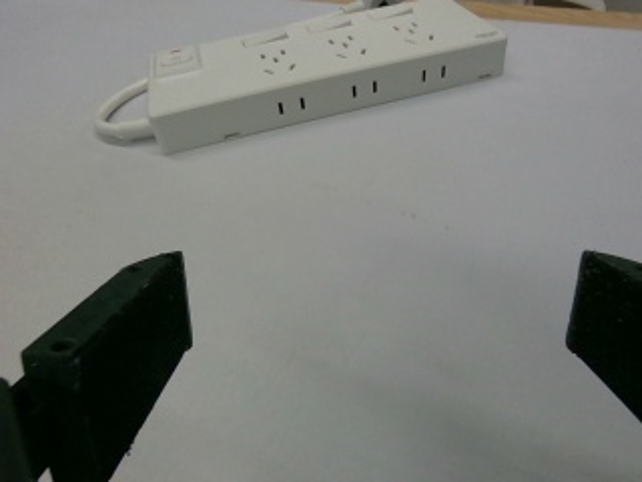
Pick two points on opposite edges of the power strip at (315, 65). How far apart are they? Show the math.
Actual span ≈ 25.3 cm
Edges: (98, 117), (491, 24)
Span in pixels = √((491 - 98)² + (117 - 24)²) = 404 px
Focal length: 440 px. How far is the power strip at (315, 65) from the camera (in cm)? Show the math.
Depth = focal length · actual span / span in pixels = 440 · 25.3 / 404 = 27.6 cm
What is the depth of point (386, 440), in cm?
12.8
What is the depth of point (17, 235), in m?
0.21
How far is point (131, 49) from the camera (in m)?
0.36
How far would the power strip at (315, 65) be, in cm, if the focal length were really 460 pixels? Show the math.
Depth = focal length · actual span / span in pixels = 460 · 25.3 / 404 = 28.8 cm
